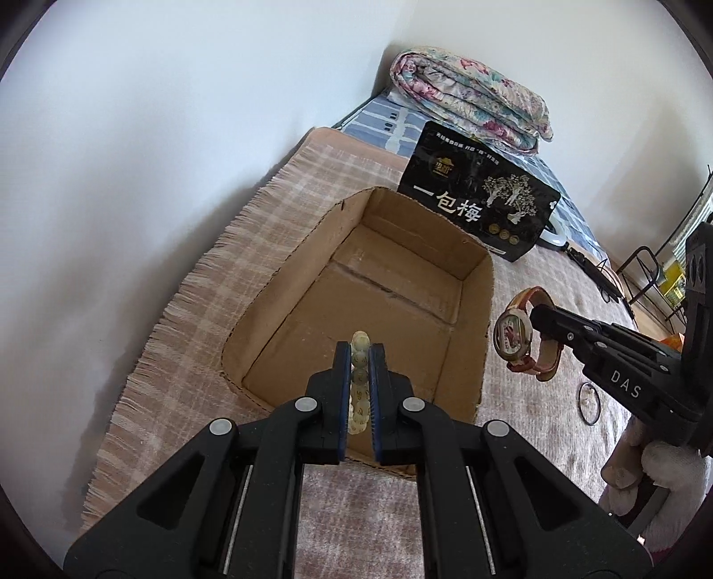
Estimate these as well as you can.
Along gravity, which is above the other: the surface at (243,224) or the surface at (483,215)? surface at (483,215)
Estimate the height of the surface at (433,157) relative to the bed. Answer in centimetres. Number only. 9
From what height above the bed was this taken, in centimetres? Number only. 23
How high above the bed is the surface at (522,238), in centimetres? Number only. 5
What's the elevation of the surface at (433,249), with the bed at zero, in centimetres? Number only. 2
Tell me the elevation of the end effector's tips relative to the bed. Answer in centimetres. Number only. 11
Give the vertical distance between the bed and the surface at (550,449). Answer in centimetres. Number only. 0
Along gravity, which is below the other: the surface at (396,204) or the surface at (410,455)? surface at (396,204)
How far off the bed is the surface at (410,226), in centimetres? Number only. 3
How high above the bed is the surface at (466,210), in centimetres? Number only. 4
